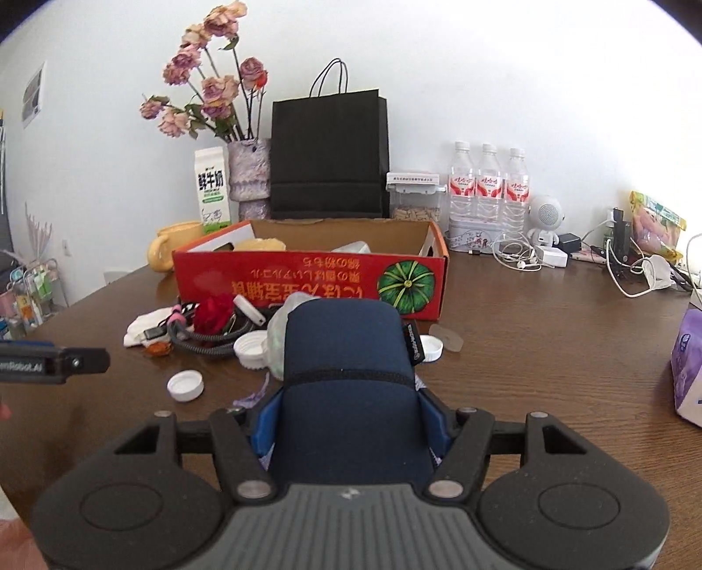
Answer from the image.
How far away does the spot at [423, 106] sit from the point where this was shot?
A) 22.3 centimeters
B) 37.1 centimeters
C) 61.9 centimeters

C)

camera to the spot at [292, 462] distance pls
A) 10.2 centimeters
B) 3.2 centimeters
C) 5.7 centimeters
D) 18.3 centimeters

A)

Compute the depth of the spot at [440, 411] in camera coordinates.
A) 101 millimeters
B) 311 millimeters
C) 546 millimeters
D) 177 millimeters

A)

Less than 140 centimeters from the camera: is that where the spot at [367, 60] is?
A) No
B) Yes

B)

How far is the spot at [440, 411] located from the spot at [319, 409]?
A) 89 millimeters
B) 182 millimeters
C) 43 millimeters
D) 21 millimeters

C)

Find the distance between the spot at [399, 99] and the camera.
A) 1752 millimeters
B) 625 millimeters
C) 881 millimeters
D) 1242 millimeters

B)

